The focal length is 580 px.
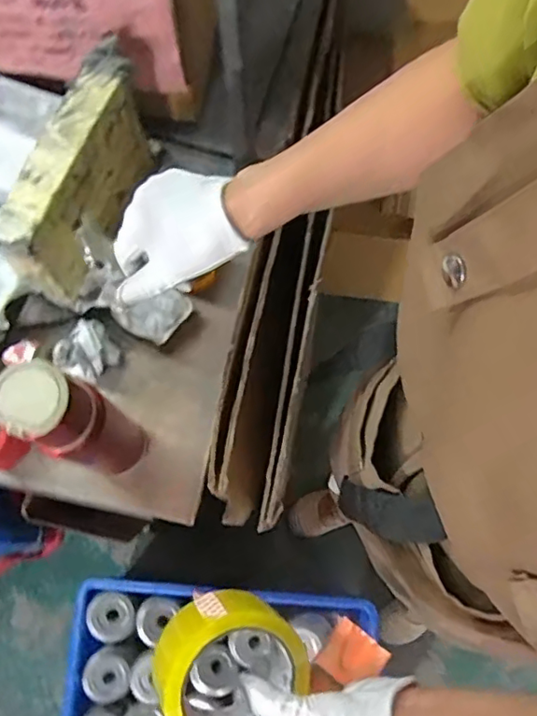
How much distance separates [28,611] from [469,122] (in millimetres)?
1383

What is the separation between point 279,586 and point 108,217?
98.9cm

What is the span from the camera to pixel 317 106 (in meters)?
0.836

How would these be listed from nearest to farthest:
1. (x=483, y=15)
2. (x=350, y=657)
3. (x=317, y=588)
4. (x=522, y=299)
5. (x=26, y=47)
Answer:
(x=522, y=299), (x=483, y=15), (x=350, y=657), (x=26, y=47), (x=317, y=588)

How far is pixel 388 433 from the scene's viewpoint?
43.3cm

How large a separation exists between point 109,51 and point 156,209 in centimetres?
27.9

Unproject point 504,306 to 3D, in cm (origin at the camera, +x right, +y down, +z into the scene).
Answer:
(10.1, -2.1, 25.0)

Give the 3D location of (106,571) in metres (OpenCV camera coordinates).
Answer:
(-0.396, 0.527, 1.378)

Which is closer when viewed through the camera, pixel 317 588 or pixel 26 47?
pixel 26 47

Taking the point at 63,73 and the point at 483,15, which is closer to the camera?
the point at 483,15

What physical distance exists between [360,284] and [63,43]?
3.035ft

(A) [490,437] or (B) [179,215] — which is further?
(B) [179,215]

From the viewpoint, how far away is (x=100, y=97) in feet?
2.059

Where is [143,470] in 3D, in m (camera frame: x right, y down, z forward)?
(-0.147, 0.134, 0.673)

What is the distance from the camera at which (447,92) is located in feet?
1.355

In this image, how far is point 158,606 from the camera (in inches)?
39.82

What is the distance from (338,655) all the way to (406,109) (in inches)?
18.87

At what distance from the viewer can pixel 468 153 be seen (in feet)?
0.870

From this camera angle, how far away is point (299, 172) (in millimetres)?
445

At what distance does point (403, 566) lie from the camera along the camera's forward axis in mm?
480

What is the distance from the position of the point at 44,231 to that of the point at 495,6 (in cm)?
44.7

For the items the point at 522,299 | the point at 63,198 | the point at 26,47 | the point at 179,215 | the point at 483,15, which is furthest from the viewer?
the point at 26,47

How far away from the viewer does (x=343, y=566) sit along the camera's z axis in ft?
4.473
